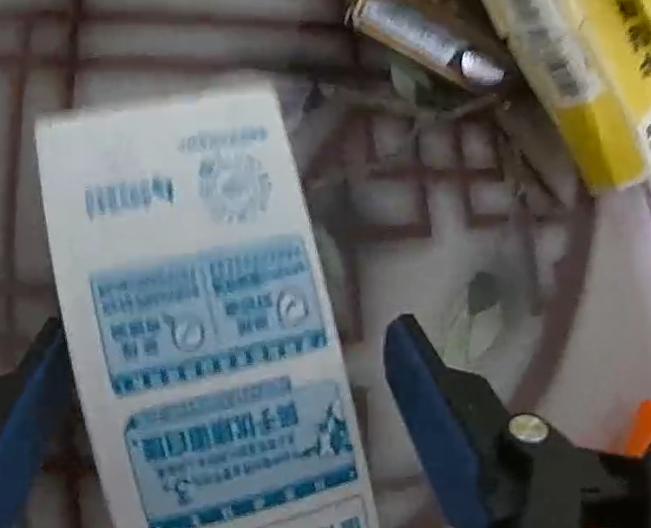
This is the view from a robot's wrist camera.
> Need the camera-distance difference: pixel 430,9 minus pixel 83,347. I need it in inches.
approx. 2in
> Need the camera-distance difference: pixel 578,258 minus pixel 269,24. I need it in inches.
approx. 1in
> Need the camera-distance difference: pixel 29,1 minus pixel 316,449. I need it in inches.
approx. 1in
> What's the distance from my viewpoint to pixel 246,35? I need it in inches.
approx. 6in
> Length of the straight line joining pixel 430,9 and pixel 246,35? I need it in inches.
approx. 2in
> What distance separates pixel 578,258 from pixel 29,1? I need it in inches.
approx. 8in
